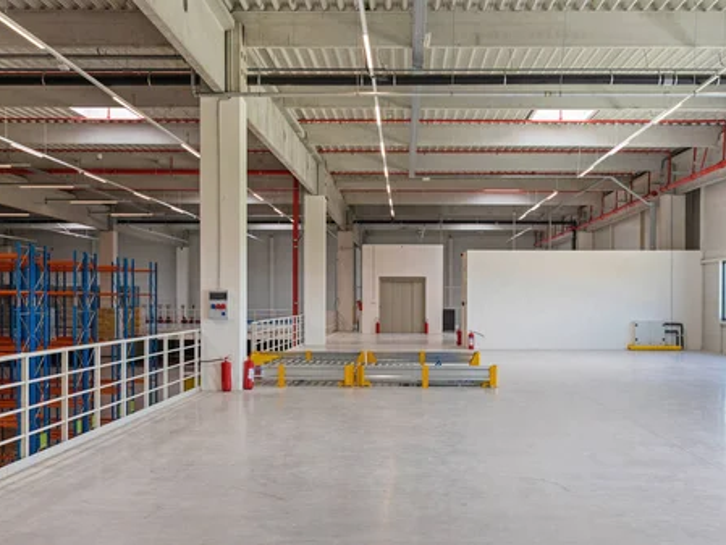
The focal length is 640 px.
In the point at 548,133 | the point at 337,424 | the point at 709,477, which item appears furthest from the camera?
the point at 548,133

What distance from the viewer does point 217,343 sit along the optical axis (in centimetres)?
1099

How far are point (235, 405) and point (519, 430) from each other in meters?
4.25

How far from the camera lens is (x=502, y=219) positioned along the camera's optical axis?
31.4m

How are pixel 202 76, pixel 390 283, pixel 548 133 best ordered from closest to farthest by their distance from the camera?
pixel 202 76 → pixel 548 133 → pixel 390 283

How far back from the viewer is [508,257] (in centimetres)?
2021

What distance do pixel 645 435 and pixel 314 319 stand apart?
14.8 metres

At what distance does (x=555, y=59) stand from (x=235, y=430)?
30.9 feet

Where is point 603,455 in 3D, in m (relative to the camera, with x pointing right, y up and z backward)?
(2.47, -1.87, -6.45)

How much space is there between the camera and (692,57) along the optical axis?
12166 millimetres

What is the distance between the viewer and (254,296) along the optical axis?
35.8 metres

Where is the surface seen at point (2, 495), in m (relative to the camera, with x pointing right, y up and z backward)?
(-2.87, -1.78, -5.28)

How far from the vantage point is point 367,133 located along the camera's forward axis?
17000mm

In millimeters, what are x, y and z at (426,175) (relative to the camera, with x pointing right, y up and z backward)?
(2328, 3571, -23504)

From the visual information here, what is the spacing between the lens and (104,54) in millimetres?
12132

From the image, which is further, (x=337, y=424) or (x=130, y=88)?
(x=130, y=88)

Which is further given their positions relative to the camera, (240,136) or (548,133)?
(548,133)

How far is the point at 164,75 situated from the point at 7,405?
738 cm

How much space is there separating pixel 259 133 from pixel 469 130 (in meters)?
6.39

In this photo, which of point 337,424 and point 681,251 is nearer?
point 337,424

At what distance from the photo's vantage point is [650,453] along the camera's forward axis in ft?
21.3

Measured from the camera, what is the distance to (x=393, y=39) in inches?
423

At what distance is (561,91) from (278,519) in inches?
385
